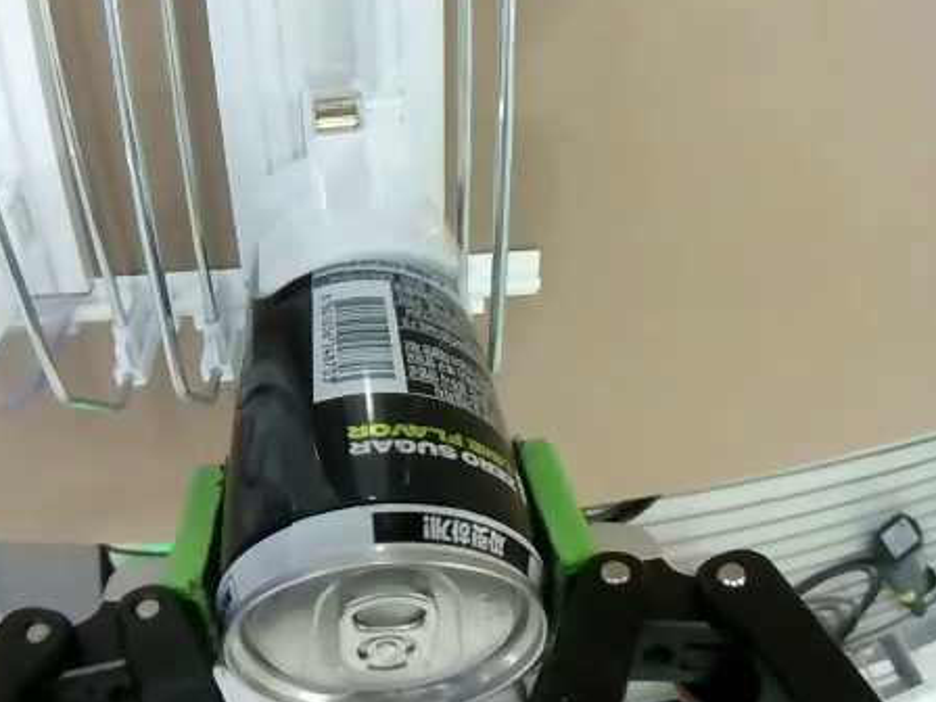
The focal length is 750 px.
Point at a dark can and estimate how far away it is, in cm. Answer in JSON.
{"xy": [377, 592], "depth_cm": 10.5}
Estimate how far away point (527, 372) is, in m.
0.276
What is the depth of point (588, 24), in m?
0.208
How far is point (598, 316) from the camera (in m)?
0.265
